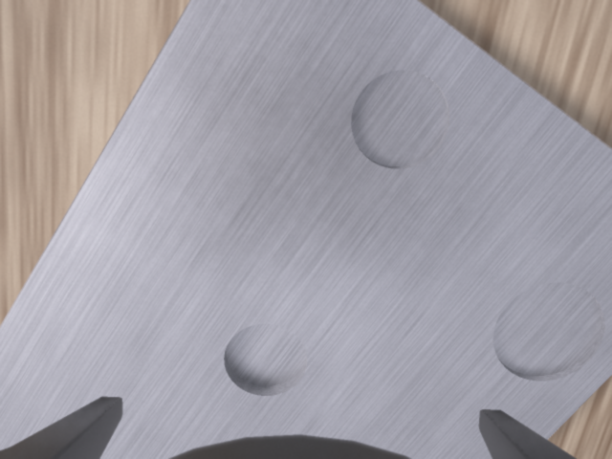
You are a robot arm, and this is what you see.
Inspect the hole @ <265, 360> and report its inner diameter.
1.1 inches
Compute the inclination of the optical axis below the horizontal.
70°
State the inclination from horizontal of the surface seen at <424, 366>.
0°
